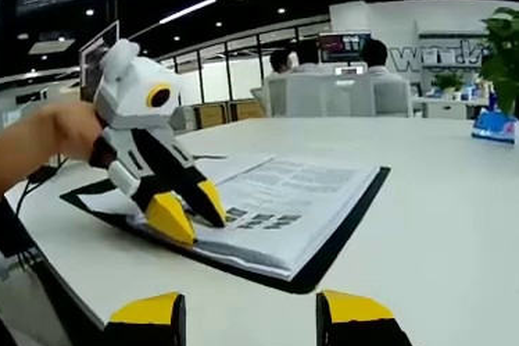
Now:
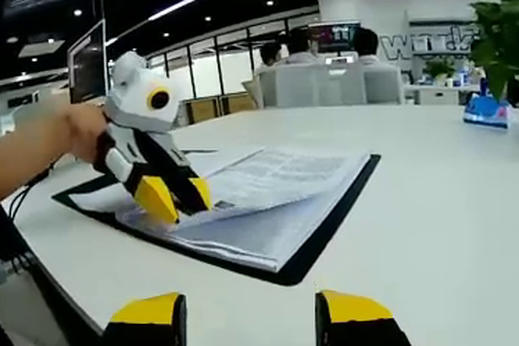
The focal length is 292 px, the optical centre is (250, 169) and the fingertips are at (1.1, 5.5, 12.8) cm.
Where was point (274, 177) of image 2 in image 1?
[285, 186]
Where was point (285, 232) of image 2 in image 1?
[297, 241]
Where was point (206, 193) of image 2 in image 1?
[216, 200]
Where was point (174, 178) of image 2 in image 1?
[182, 183]
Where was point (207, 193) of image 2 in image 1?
[218, 200]
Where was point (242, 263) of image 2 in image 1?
[254, 271]
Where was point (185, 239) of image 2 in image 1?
[195, 244]
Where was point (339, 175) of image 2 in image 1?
[349, 187]
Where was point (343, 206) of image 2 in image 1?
[354, 217]
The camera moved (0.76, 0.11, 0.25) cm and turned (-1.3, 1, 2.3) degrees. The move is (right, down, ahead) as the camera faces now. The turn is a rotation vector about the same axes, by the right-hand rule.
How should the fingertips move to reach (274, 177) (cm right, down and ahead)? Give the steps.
Same point in image 1: (285, 186)
Lens distortion: small
Corrected for the turn = (285, 186) rotated by (1.3, -1, -2.3) degrees = (280, 178)
Parallax in x = 280 − 274 = 6 px, too small to triangulate
Depth ≈ 36.3 cm
Right of the camera = (x − centre x) × depth ÷ focal length = (274 − 250) × 36.3 ÷ 292 = 3.0 cm
Down from the camera = (y − centre y) × depth ÷ focal length = (177 − 169) × 36.3 ÷ 292 = 1.0 cm
From the fingertips = (right, down, depth) − fingertips = (3.0, 1.0, 36.3) − (1.1, 5.5, 12.8) = (1.9, -4.5, 23.5) cm
Between the fingers? no
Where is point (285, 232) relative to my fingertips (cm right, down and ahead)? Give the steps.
Same point in image 1: (297, 241)
Lens distortion: small
Corrected for the turn = (297, 241) rotated by (1.3, -1, -2.3) degrees = (294, 232)
Parallax in x = 294 − 285 = 9 px, too small to triangulate
Depth ≈ 23.0 cm
Right of the camera ≈ 2.9 cm
Down from the camera ≈ 5.1 cm
From the fingertips = (right, down, depth) − fingertips = (2.9, 5.1, 23.0) − (1.1, 5.5, 12.8) = (1.8, -0.4, 10.2) cm
Between the fingers? no
